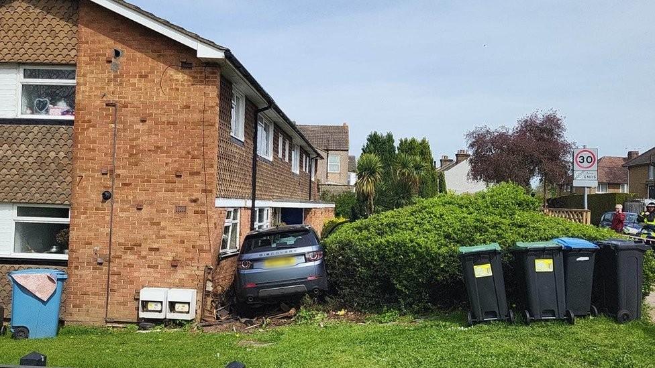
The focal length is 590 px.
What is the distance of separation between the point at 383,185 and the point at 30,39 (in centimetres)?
2372

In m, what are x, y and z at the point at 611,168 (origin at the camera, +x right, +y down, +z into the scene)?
(31.38, -1.70, 64.88)

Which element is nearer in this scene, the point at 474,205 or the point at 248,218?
the point at 474,205

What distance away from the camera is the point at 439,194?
1098 cm

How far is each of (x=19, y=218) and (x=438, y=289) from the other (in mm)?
7472

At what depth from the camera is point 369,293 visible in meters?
9.84

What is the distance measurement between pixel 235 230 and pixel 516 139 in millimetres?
25100

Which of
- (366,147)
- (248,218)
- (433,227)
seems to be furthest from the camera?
(366,147)

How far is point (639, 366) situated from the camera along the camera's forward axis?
19.7 feet

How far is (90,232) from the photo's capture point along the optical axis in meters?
10.3

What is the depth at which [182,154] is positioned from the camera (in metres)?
10.3

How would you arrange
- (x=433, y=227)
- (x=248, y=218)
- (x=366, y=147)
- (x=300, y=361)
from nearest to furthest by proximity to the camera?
(x=300, y=361) → (x=433, y=227) → (x=248, y=218) → (x=366, y=147)

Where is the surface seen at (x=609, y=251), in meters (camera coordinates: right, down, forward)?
(3.85, 0.93, 8.04)

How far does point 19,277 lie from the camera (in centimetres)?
912

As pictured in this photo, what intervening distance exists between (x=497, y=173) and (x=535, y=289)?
88.3 ft

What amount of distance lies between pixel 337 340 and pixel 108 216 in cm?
489

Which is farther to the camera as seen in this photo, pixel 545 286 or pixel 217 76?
pixel 217 76

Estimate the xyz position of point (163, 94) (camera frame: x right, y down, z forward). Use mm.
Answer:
(-2889, -1571, 10344)

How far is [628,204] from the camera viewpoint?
34625 mm

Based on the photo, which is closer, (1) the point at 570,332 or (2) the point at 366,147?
(1) the point at 570,332

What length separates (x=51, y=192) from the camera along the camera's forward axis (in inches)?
409

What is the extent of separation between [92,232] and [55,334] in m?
1.83

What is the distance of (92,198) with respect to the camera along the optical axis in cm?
1033
